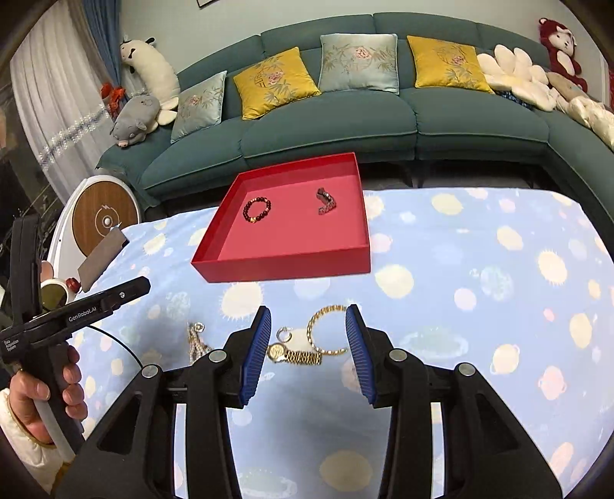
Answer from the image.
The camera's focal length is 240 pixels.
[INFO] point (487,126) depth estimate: 61.1 cm
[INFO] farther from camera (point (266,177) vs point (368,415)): Point (266,177)
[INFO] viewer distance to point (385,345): 8.5 cm
